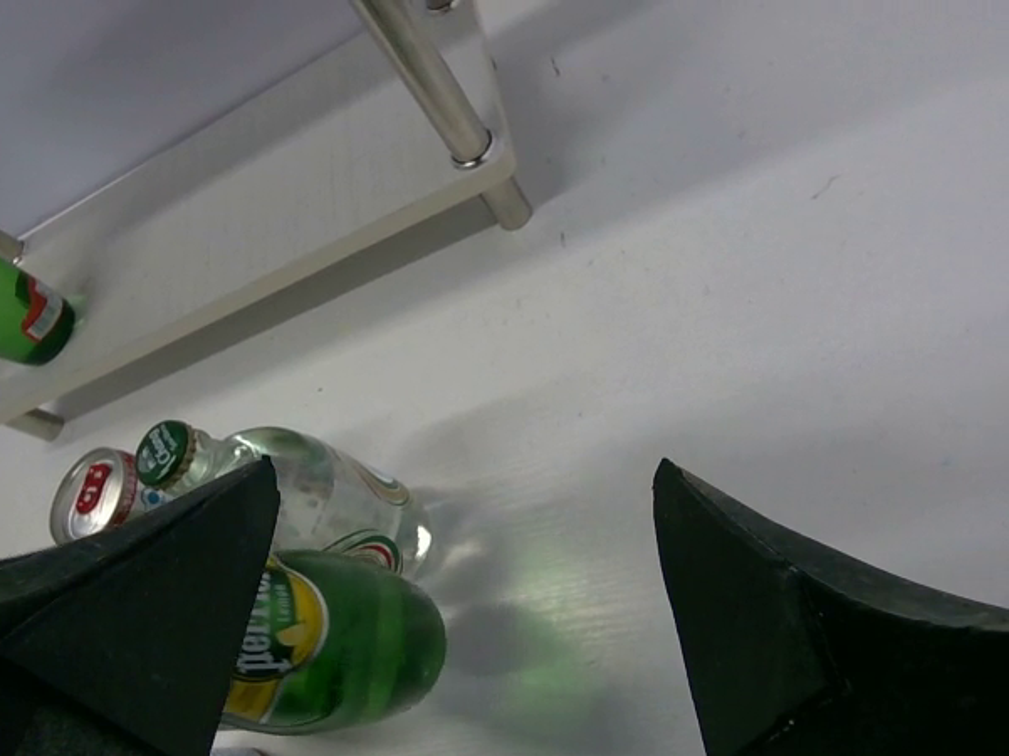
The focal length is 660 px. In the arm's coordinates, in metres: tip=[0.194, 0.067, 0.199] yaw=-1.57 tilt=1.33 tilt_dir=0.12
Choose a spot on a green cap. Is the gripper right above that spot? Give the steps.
Green cap: at (163, 454)
Spot straight below the gripper: (660, 596)
Offset right in the picture ≈ -0.144 m
Offset up in the picture ≈ 0.039 m
Picture right, in the arm's axes = (cos(yaw), sin(yaw)) = (cos(-1.57), sin(-1.57)) = (0.001, -1.000)
Picture up, in the arm's axes = (-sin(yaw), cos(yaw)) = (1.000, 0.001)
Move = offset right × picture right + offset up × picture up = -0.144 × (0.001, -1.000) + 0.039 × (1.000, 0.001) = (0.039, 0.144) m
New position = tip + move = (0.194, 0.067) + (0.039, 0.144) = (0.233, 0.211) m
Length of the move = √(0.039² + 0.144²) = 0.149 m
Lined up (within 0.02 m)? 0.149 ≥ 0.02, so no
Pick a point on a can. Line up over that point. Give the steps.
Can: at (99, 494)
Spot straight below the gripper: (660, 596)
Offset right in the picture ≈ -0.231 m
Offset up in the picture ≈ 0.043 m
Picture right, in the arm's axes = (cos(yaw), sin(yaw)) = (cos(-1.57), sin(-1.57)) = (0.001, -1.000)
Picture up, in the arm's axes = (-sin(yaw), cos(yaw)) = (1.000, 0.001)
Move = offset right × picture right + offset up × picture up = -0.231 × (0.001, -1.000) + 0.043 × (1.000, 0.001) = (0.043, 0.231) m
New position = tip + move = (0.194, 0.067) + (0.043, 0.231) = (0.237, 0.298) m
Length of the move = √(0.043² + 0.231²) = 0.235 m
Lined up before moving (within 0.02 m)? 0.235 ≥ 0.02, so no
